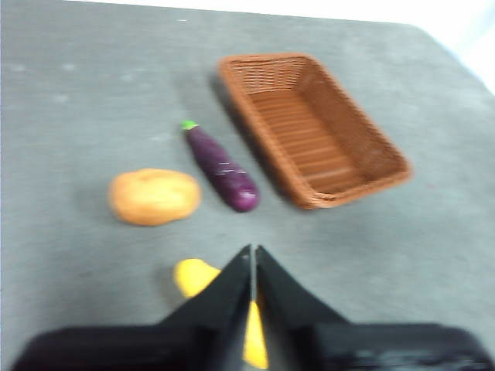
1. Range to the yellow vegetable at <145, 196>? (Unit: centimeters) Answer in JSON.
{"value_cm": 35.2}
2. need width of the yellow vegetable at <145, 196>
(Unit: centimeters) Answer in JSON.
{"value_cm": 6.0}
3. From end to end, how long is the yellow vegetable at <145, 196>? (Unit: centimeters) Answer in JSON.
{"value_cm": 9.4}
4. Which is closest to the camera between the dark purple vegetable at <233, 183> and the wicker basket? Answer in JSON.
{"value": "dark purple vegetable"}
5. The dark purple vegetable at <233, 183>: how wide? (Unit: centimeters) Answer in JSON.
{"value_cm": 3.6}
